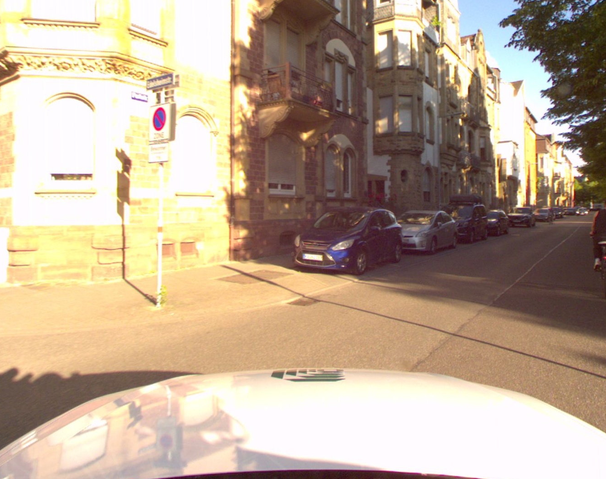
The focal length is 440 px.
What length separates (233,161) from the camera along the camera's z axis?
12.2 meters

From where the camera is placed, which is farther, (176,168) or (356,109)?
(356,109)

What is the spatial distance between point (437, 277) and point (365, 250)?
1.79 m

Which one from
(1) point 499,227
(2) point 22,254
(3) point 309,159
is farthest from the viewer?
(1) point 499,227

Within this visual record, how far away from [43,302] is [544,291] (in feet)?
29.7

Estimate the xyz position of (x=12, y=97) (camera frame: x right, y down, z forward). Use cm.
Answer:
(-612, -296, 907)

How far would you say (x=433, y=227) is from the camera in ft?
50.9

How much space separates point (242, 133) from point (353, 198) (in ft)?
24.8

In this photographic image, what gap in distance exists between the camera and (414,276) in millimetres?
10710

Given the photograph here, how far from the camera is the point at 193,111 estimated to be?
11100 mm

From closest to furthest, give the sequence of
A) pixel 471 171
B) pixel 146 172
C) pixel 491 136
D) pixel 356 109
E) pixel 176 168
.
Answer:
pixel 146 172 → pixel 176 168 → pixel 356 109 → pixel 471 171 → pixel 491 136

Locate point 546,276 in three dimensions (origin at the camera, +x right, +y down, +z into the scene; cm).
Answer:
(580, 85, 1065)

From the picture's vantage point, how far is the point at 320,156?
51.6 feet

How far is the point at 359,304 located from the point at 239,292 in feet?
7.62

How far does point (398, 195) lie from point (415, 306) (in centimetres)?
1739

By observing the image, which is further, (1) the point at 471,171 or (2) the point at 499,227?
(1) the point at 471,171

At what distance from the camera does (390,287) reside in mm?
9300

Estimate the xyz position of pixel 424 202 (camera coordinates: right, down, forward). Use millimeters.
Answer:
(7395, -2238, 26738)

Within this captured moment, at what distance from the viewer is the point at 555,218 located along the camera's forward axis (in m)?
42.0

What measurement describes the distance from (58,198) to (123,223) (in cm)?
135

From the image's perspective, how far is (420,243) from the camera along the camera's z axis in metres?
14.8

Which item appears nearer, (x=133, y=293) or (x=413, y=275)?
(x=133, y=293)

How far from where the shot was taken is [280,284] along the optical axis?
30.8 feet
